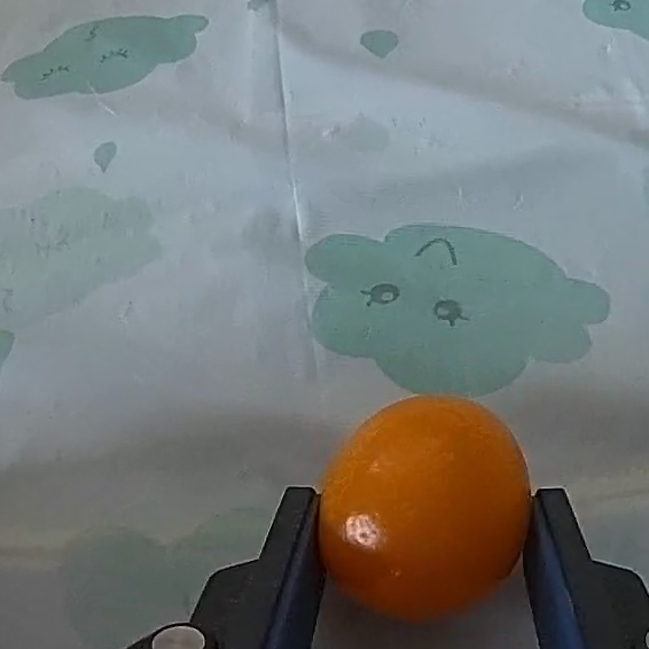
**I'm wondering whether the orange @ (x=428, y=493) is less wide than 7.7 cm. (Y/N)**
Y.

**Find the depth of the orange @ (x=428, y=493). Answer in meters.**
~0.104 m.

